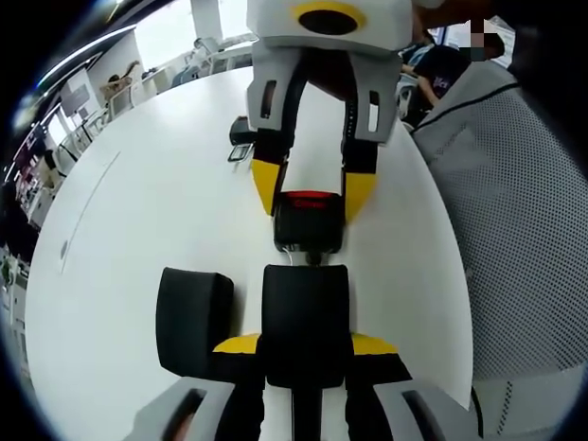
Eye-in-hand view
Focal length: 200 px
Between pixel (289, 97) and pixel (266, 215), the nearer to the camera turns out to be pixel (289, 97).
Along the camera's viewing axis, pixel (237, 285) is fifteen centimetres out.
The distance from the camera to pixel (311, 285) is eleven centimetres.
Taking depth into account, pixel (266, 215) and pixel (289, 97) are ten centimetres apart.
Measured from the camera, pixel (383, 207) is eighteen centimetres away.
